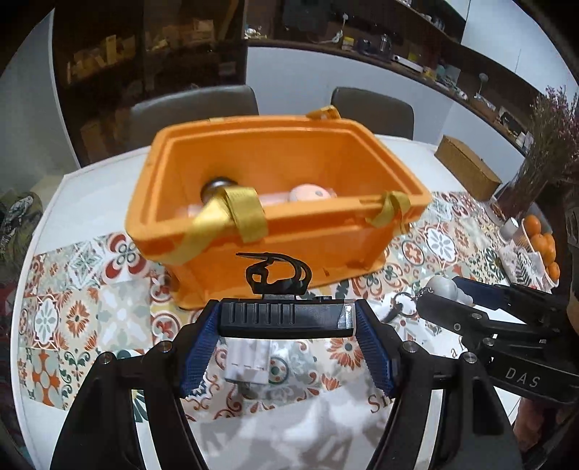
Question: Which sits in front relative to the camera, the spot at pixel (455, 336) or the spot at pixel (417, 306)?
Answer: The spot at pixel (417, 306).

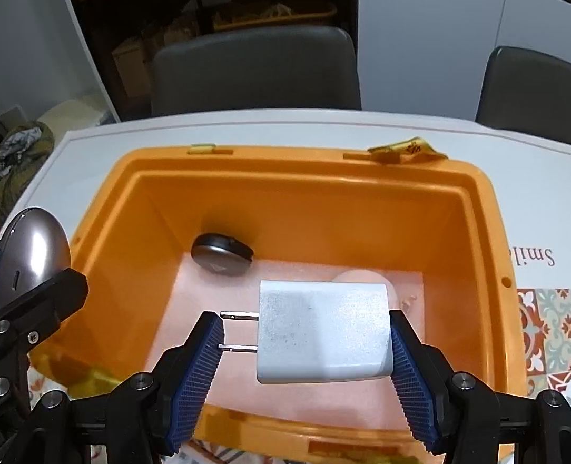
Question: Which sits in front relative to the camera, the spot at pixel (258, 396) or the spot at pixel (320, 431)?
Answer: The spot at pixel (320, 431).

